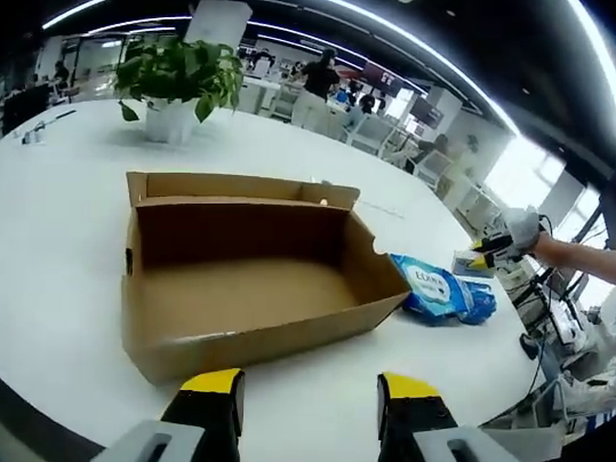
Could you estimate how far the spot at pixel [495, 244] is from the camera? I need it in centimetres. Around 41.8 centimeters.
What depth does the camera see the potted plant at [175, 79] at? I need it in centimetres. Around 39.3 centimeters.
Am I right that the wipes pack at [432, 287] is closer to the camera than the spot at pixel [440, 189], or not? Yes.
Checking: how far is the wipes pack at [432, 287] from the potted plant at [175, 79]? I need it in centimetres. Around 67.5 centimeters.
